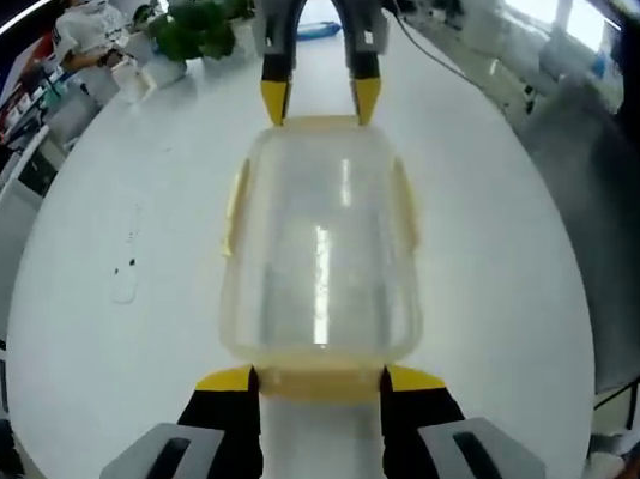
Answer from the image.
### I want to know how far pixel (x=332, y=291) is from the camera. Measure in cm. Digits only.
19.1

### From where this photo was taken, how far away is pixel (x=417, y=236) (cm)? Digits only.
23.3

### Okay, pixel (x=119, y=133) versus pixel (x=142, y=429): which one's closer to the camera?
pixel (x=142, y=429)

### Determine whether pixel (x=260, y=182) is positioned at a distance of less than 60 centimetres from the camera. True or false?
true

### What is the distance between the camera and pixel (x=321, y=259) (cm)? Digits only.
20.3

